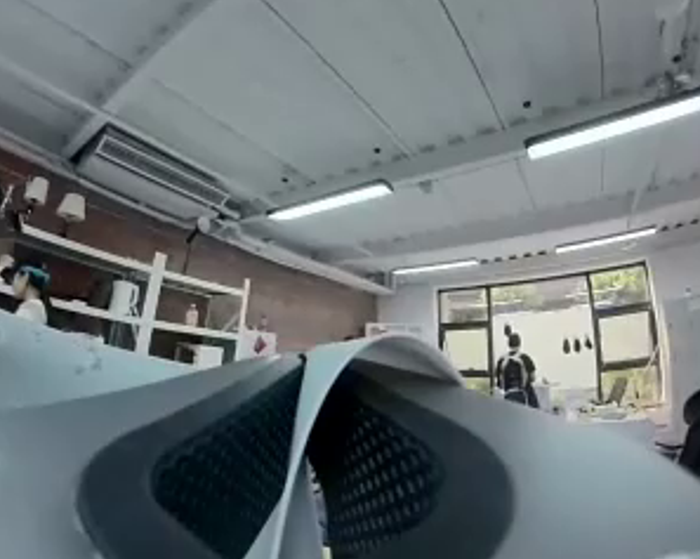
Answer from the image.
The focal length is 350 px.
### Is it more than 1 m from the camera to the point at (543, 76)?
yes

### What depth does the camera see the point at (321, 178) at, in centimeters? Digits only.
318.9

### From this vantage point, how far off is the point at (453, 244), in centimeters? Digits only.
453.3

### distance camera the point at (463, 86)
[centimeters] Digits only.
197.2

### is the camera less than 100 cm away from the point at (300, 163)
no

